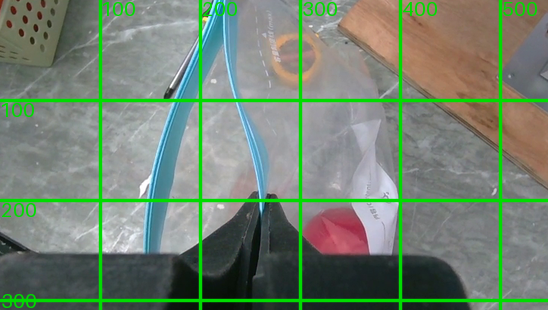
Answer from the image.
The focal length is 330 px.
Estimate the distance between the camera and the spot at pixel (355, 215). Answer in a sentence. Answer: The distance from the camera to the spot at pixel (355, 215) is 32.3 cm.
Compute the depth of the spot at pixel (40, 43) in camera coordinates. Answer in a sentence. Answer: The distance from the camera to the spot at pixel (40, 43) is 35.6 cm.
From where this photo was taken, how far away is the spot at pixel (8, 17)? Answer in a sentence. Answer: Judging by eye, the spot at pixel (8, 17) is 31.1 cm from the camera.
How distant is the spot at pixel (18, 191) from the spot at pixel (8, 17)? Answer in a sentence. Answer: The distance of the spot at pixel (8, 17) from the spot at pixel (18, 191) is about 18.2 cm.
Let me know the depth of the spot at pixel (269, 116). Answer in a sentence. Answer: Seen from the camera, the spot at pixel (269, 116) lies at a depth of 35.9 cm.
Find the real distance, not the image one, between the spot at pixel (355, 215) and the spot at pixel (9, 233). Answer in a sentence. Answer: In the real scene, the spot at pixel (355, 215) and the spot at pixel (9, 233) are separated by 37.1 cm, point to point.
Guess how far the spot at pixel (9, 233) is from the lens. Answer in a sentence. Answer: The spot at pixel (9, 233) has a depth from the camera of 35.5 cm.
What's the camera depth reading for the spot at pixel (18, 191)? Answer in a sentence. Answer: In this image, the depth of the spot at pixel (18, 191) is roughly 36.2 cm.
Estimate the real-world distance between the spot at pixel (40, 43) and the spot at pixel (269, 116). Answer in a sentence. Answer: The straight-line distance between the spot at pixel (40, 43) and the spot at pixel (269, 116) is 26.1 cm.
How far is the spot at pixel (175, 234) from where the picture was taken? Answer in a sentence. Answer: In camera coordinates, the spot at pixel (175, 234) has a depth of 34.8 cm.
